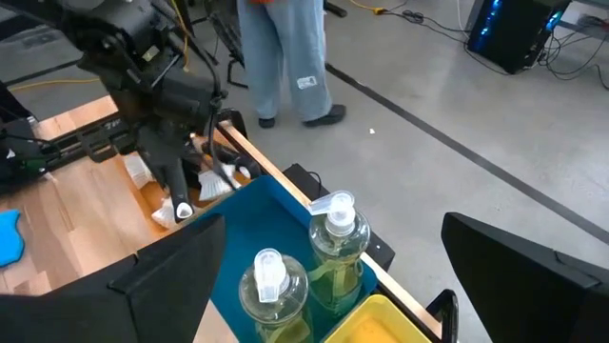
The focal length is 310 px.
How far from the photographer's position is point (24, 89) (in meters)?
2.284

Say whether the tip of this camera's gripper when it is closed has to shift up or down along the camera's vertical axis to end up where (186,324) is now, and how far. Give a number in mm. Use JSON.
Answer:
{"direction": "down", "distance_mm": 21}

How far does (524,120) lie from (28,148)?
243.1cm

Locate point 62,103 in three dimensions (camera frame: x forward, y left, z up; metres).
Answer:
(2.171, 1.775, 0.487)

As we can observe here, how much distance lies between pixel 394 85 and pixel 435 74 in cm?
36.2

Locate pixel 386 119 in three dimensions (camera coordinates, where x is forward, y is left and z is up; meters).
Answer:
(2.017, -0.496, 0.341)

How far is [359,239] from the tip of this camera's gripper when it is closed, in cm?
20.0

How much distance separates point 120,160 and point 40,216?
0.538 ft

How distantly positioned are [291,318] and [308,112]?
1.602 meters

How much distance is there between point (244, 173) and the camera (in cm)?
51.5

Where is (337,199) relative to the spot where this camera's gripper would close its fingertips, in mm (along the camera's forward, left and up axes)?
(162, -13, -6)

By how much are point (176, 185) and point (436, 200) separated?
4.627 feet

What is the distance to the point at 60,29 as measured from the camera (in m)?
0.304

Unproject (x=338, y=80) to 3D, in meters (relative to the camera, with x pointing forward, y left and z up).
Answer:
(2.302, -0.203, 0.681)

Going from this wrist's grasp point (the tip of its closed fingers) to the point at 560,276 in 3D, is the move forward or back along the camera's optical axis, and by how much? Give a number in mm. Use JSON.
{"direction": "back", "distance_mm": 46}

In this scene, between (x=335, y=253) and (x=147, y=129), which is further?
(x=147, y=129)

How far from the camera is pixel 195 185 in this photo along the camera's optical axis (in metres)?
0.546

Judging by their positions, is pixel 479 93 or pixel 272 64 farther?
pixel 479 93

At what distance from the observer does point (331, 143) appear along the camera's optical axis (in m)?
1.880

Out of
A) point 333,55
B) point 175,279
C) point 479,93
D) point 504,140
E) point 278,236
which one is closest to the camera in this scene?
point 175,279

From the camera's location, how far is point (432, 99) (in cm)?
214.6

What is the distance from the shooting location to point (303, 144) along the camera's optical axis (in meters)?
1.875

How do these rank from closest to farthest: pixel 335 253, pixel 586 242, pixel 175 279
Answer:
pixel 175 279
pixel 335 253
pixel 586 242

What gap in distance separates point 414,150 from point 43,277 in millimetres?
1738

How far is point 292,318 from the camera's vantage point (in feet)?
0.927

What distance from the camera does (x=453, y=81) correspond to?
2283 mm

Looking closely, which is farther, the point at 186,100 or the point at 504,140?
the point at 504,140
